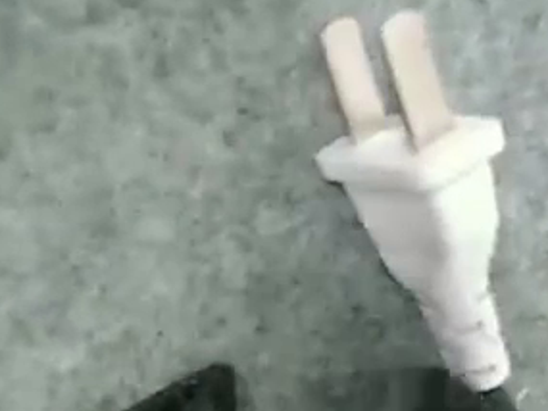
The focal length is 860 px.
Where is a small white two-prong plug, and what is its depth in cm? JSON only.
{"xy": [429, 204], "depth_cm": 10.6}
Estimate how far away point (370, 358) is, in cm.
12.5
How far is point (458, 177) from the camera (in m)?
0.105
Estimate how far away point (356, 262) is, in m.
0.122
